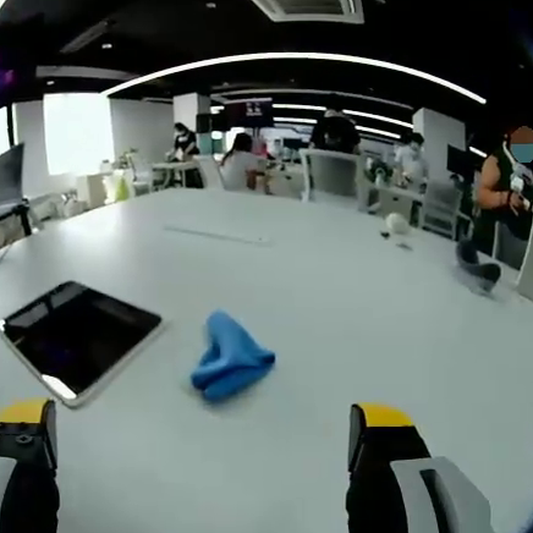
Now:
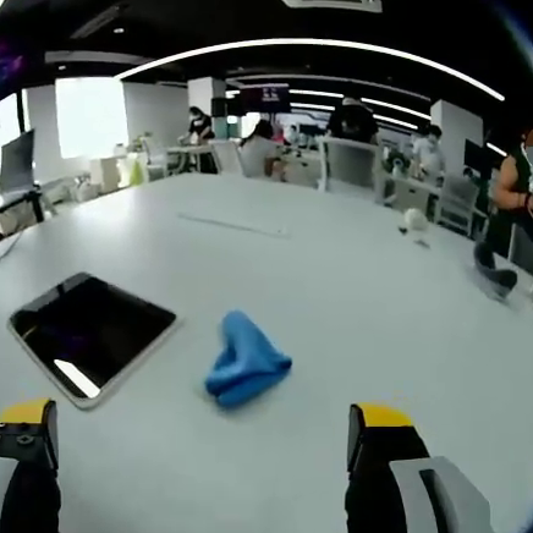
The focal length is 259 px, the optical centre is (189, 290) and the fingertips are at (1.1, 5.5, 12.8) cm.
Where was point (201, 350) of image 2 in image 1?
[186, 349]
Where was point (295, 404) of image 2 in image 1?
[280, 397]
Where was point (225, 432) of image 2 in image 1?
[212, 427]
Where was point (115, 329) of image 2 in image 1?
[103, 332]
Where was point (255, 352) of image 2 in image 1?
[239, 349]
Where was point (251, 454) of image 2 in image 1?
[239, 446]
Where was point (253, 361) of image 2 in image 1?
[237, 356]
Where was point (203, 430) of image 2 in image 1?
[190, 427]
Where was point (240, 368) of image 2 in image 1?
[224, 362]
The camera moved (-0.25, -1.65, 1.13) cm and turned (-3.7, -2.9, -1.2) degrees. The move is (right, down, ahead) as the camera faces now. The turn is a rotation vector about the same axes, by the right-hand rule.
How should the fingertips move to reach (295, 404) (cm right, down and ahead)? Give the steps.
Same point in image 1: (280, 397)
Lens distortion: too large to triangulate
Depth by eye ≈ 20.7 cm
Right of the camera ≈ 9.6 cm
Down from the camera ≈ 10.3 cm
Offset = (right, down, depth) − fingertips = (9.6, 10.3, 20.7) − (1.1, 5.5, 12.8) = (8.5, 4.8, 7.9) cm
Would closing now pinch that exact spot? no
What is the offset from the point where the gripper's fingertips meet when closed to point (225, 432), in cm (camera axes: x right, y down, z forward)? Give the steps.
Same point in image 1: (212, 427)
Lens distortion: too large to triangulate
Depth by eye ≈ 19.3 cm
Right of the camera ≈ 3.0 cm
Down from the camera ≈ 11.8 cm
Offset = (right, down, depth) − fingertips = (3.0, 11.8, 19.3) − (1.1, 5.5, 12.8) = (1.9, 6.3, 6.5) cm
Would closing now pinch that exact spot? no
